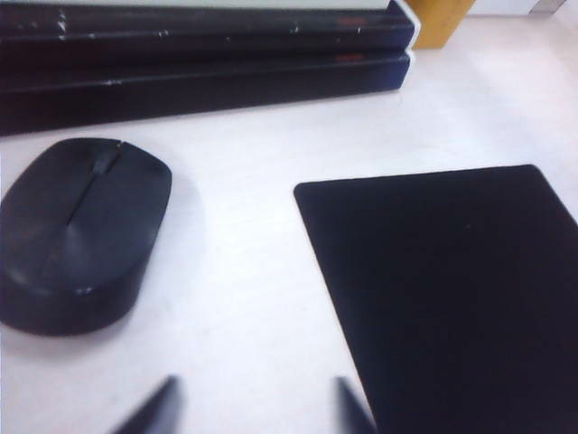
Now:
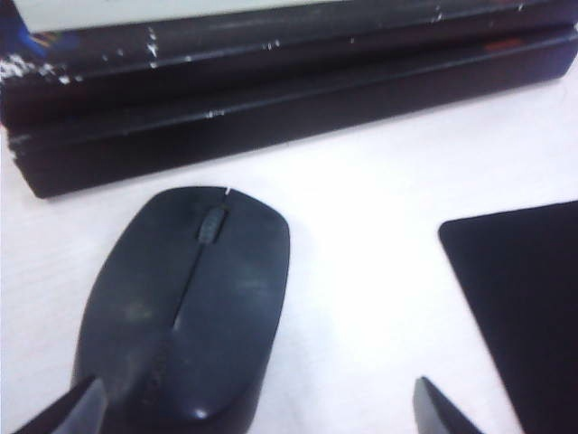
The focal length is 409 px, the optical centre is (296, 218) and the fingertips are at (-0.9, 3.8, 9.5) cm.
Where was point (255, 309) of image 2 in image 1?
[136, 223]
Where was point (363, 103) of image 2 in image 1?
[239, 90]
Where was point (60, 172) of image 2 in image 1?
out of view
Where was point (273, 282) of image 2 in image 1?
[153, 206]
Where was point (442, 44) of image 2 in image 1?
[301, 51]
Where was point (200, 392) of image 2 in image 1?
[89, 271]
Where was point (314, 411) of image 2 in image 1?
[183, 307]
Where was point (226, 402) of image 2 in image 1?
[110, 279]
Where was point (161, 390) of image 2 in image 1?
[57, 266]
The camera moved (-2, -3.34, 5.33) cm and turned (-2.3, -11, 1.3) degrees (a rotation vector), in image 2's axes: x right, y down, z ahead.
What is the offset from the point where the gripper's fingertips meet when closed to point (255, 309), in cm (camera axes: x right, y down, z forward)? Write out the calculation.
In image 1: (136, 223)
Lens distortion: small
Without the rotation = (136, 223) rotated by (2.3, 11, -1.3) degrees = (221, 209)
Disparity in y = 209 - 309 = -100 px
Pixels from centre = 209 - 218 = -9 px
Depth = (focal length · move down - pixels from centre · move ahead) / disparity = (409 · (-3.34) - (-9) · 5.33) / (-100) = (-1366.06 - (-47.97)) / (-100) = -1318.09 / (-100) = 13.2 cm
Right of the camera = (x - centre x) · depth / focal length = (255 - 296) · 13.2 / 409 = -1.3 cm
Down from the camera = (y - centre y) · depth / focal length = (309 - 218) · 13.2 / 409 = 2.9 cm
From the fingertips = (right, down, depth) - fingertips = (-1.3, 2.9, 13.2) - (-0.9, 3.8, 9.5) = (-0.4, -0.9, 3.7) cm
If I closed now, would that point be between the fingertips? no
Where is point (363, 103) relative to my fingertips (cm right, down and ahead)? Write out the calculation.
In image 1: (239, 90)
Lens distortion: small
Without the rotation = (239, 90) rotated by (2.3, 11, -1.3) degrees = (315, 73)
Disparity in x = 315 - 363 = -48 px
Pixels from centre = 315 - 296 = 19 px
Depth = (focal length · move right - pixels from centre · move ahead) / disparity = (409 · (-2) - 19 · 5.33) / (-48) = (-818 - 101.27) / (-48) = -919.27 / (-48) = 19.2 cm
Right of the camera = (x - centre x) · depth / focal length = (363 - 296) · 19.2 / 409 = 3.1 cm
Down from the camera = (y - centre y) · depth / focal length = (103 - 218) · 19.2 / 409 = -5.4 cm
From the fingertips = (right, down, depth) - fingertips = (3.1, -5.4, 19.2) - (-0.9, 3.8, 9.5) = (4.0, -9.2, 9.7) cm
If I closed now, would that point be between the fingertips? no
